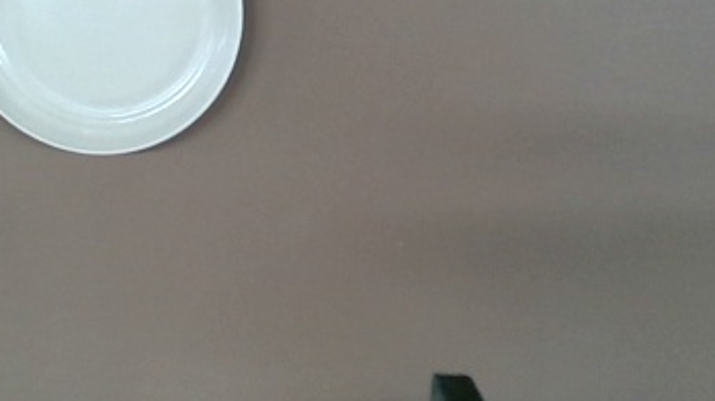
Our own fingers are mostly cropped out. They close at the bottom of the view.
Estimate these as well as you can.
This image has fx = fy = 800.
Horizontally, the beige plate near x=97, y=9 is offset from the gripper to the left.
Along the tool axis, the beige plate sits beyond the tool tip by 40.8 cm.
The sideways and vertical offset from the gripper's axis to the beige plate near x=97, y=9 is 9.8 cm left and 8.0 cm up.
